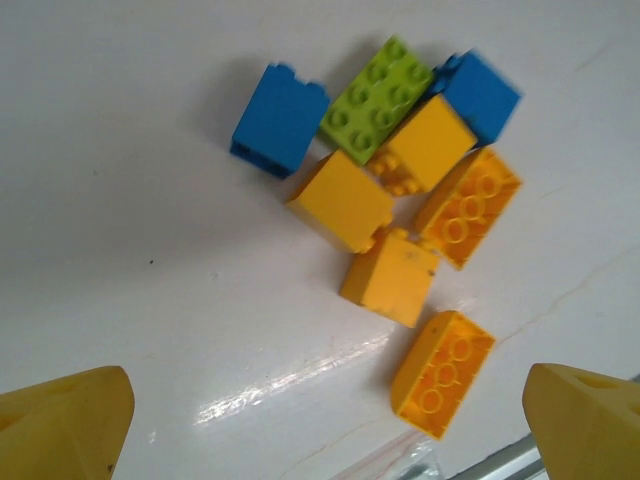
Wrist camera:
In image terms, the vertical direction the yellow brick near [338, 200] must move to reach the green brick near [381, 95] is up.
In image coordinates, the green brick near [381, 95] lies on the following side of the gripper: right.
